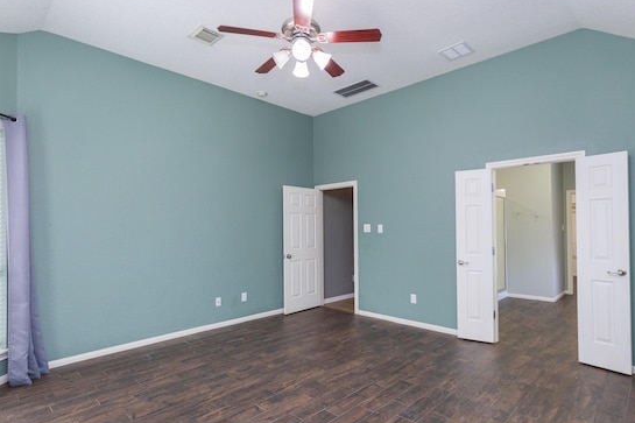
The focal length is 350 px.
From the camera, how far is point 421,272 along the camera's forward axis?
15.2ft

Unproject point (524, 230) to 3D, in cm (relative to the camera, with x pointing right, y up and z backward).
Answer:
(389, -35, -631)

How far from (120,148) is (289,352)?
298cm

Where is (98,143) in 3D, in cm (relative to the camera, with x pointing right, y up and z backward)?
(-236, 73, -390)

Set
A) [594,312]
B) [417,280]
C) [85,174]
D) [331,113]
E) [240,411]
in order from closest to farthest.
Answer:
1. [240,411]
2. [594,312]
3. [85,174]
4. [417,280]
5. [331,113]

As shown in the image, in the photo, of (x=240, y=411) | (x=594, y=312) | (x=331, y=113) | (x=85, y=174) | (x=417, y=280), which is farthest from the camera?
(x=331, y=113)

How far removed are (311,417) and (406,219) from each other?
118 inches

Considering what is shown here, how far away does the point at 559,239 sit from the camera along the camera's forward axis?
6.31m

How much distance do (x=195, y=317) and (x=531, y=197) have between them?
19.8 feet

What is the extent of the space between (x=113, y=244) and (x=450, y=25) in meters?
4.21

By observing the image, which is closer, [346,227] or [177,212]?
[177,212]

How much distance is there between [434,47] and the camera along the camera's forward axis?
12.5ft

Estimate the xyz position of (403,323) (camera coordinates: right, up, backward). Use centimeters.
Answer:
(122, -157, -478)

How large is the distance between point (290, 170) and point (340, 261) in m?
2.02

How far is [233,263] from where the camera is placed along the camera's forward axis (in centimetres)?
500

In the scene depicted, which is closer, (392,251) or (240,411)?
(240,411)

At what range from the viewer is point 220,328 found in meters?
4.76

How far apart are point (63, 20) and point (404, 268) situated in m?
4.67

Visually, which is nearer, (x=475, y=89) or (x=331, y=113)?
(x=475, y=89)

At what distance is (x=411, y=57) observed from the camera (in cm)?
405

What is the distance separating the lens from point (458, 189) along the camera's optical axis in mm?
4212

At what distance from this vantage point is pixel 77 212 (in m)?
3.74

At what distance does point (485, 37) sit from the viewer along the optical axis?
3.60 m
